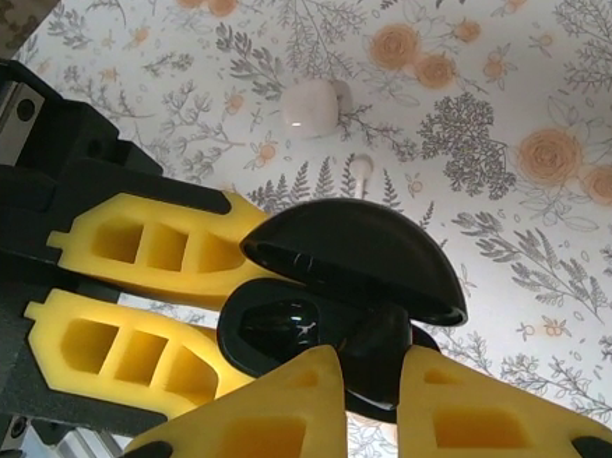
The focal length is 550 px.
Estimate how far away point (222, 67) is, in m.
0.47
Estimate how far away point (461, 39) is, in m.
0.41
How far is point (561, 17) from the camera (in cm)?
39.5
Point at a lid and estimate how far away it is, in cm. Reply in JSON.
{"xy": [354, 250], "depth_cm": 10.4}
